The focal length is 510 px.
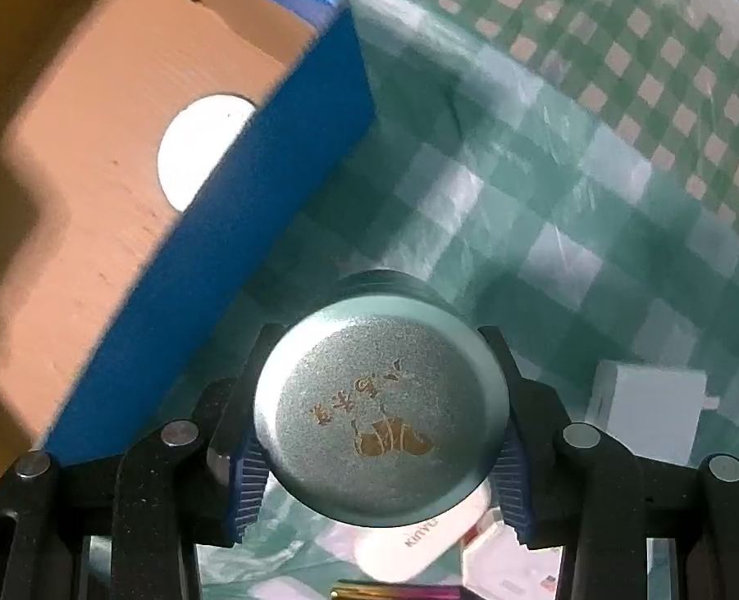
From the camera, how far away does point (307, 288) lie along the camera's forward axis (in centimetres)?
23.7

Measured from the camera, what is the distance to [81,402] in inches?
5.69

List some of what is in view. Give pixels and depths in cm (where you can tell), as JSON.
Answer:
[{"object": "box", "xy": [227, 248]}, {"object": "tin", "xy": [379, 420], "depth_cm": 8.9}, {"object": "white charger", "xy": [645, 412], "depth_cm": 19.9}, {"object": "white oval case", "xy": [423, 539], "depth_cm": 21.0}, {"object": "cloth", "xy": [563, 191], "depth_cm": 22.1}]

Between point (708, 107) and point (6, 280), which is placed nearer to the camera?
point (6, 280)

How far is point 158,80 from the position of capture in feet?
0.779

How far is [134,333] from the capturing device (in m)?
0.151

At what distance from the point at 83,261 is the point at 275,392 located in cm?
21.3

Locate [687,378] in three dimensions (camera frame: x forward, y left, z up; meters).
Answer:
(0.198, -0.144, -0.042)

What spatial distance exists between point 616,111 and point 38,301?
1.996ft

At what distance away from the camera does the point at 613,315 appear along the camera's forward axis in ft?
0.731

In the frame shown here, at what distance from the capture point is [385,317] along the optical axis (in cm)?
8.8

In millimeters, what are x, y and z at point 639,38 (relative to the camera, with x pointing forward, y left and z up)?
(508, -344, 316)

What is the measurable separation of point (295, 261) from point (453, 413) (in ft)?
0.527

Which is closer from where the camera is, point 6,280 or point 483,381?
point 483,381

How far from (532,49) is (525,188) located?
40.9 cm

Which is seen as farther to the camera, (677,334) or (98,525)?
(677,334)

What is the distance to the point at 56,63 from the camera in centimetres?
24.4

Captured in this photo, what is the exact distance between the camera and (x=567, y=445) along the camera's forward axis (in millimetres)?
79
